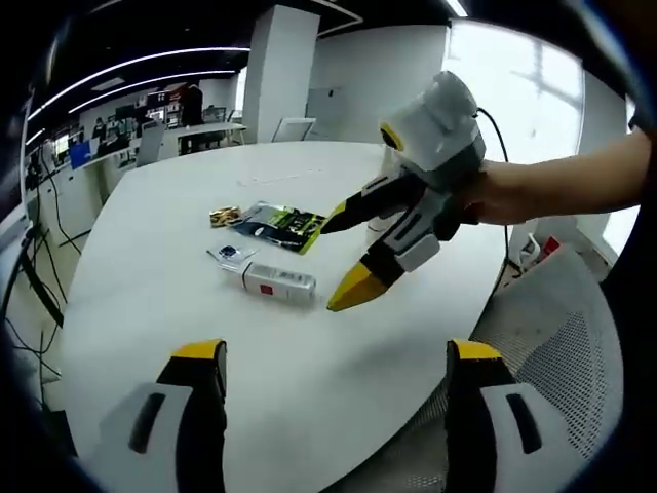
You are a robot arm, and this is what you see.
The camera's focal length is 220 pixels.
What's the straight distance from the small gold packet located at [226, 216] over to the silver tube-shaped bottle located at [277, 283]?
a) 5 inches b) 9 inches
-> b
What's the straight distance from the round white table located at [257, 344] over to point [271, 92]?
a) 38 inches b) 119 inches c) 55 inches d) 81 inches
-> b
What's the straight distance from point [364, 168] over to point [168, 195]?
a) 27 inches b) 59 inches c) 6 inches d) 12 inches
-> a
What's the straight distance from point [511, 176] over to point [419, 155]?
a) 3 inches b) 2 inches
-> a
